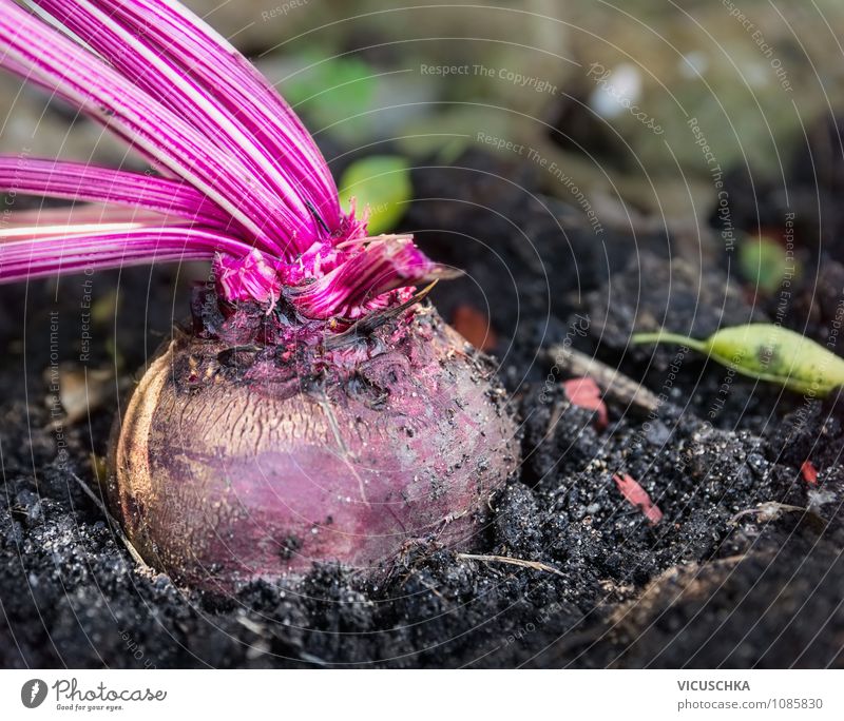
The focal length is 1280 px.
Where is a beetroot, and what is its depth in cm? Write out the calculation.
Pixel: (309, 453)
Edge pixels: (113, 482), (512, 425)
Apparent size = sqrt((512 - 113)**2 + (482 - 425)**2) = 403 px
True size ~ 8.0 cm
Distance from the camera = focal length * true size / apparent size = 1280 * 8.0 / 403 = 25.4 cm
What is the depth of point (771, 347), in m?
0.293
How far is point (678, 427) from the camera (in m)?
0.291
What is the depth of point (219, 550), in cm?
25.2
